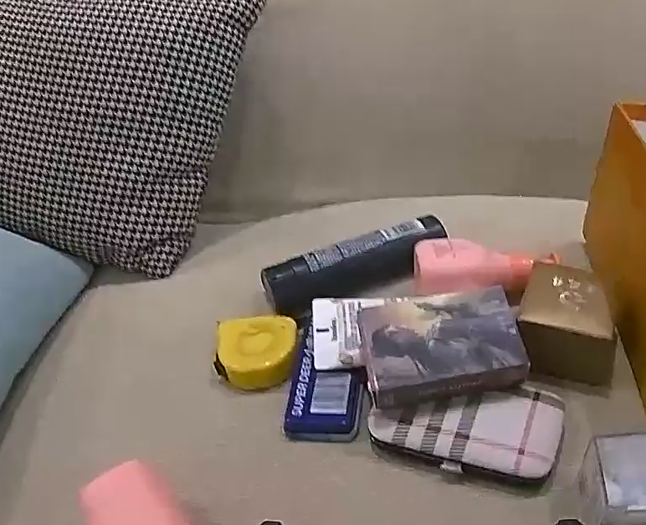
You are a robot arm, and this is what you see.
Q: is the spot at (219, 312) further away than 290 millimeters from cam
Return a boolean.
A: true
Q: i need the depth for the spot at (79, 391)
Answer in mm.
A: 393 millimeters
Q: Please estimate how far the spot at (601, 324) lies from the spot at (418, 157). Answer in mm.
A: 253 millimeters
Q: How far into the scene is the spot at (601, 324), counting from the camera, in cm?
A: 32.3 centimeters
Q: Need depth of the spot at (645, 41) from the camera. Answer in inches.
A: 18.8 inches
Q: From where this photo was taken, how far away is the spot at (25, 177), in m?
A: 0.465 meters
